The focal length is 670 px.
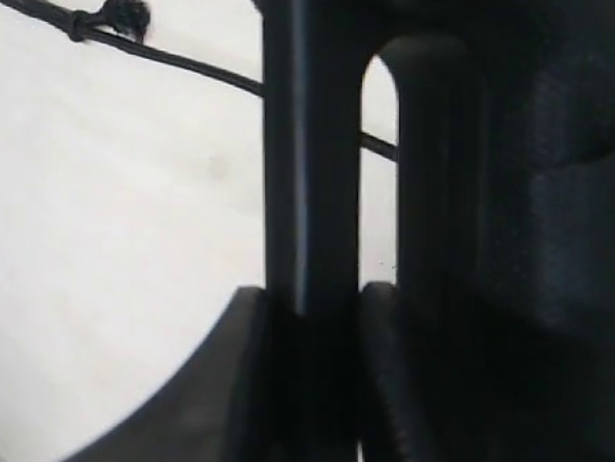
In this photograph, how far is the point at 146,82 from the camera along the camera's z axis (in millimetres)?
407

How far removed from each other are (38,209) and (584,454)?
0.463 metres

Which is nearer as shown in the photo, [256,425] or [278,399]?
[256,425]

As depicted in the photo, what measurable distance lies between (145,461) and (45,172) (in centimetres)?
43.9

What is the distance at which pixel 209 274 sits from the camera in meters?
0.391

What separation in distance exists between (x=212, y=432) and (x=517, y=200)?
0.178 feet

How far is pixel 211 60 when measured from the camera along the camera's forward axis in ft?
1.240

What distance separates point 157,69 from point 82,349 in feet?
0.642

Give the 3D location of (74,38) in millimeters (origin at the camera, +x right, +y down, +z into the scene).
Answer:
(-155, -127, 436)

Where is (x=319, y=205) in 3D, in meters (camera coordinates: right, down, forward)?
(0.002, -0.004, 0.099)

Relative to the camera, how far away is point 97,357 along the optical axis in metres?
0.450

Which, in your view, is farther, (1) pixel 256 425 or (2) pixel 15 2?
(2) pixel 15 2

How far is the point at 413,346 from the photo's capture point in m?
0.093

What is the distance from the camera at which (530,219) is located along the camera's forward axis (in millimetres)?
98

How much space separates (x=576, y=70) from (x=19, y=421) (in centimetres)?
50.6

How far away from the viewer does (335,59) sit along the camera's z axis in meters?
0.095

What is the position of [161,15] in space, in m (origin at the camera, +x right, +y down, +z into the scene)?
(-0.088, -0.130, 0.396)

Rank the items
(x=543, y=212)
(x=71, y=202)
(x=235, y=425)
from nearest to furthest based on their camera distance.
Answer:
(x=235, y=425) → (x=543, y=212) → (x=71, y=202)

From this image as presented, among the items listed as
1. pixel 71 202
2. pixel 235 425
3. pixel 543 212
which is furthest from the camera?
pixel 71 202

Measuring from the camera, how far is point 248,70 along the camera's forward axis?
0.365 metres

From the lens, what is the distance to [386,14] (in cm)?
9.5

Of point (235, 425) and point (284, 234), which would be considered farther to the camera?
point (284, 234)

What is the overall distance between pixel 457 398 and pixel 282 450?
0.036m
